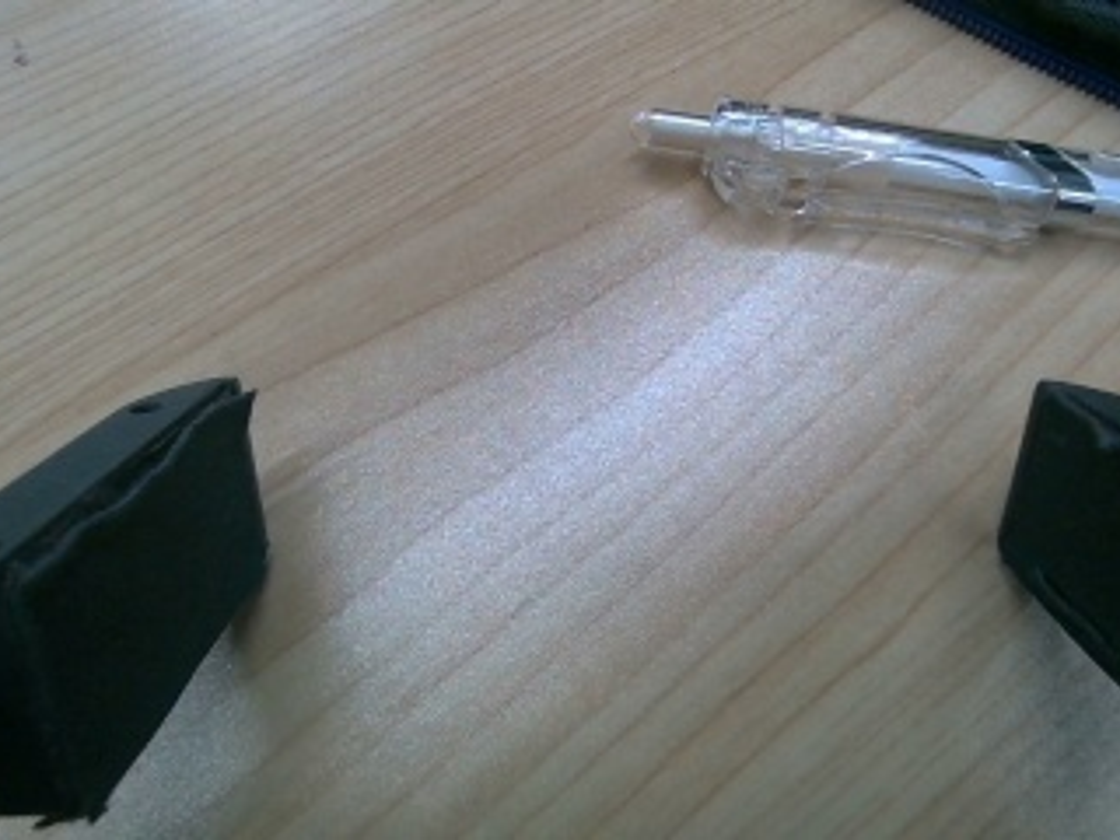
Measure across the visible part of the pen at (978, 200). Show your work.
Actual span ≈ 1.5 cm
Edges: (973, 243), (987, 139)
Span in the image = √((987 − 973)² + (243 − 139)²) = 105 px
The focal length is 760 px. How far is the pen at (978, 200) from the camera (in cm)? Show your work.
Depth = focal length × actual span ÷ span in the image = 760 × 1.5 ÷ 105 = 10.9 cm
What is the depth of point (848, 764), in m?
0.088
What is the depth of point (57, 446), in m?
0.102
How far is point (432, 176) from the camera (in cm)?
12.0
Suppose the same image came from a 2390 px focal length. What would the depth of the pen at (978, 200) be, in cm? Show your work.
Depth = focal length × actual span ÷ span in the image = 2390 × 1.5 ÷ 105 = 34.1 cm
